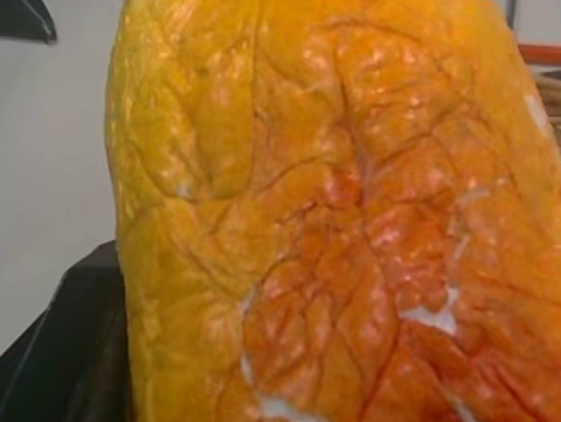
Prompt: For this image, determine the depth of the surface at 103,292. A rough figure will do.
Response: 7 centimeters

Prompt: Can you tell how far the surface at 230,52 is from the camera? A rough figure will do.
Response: 6 centimeters

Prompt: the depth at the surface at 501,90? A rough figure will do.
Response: 6 centimeters

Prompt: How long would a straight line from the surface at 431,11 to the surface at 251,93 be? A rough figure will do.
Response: 2 centimeters

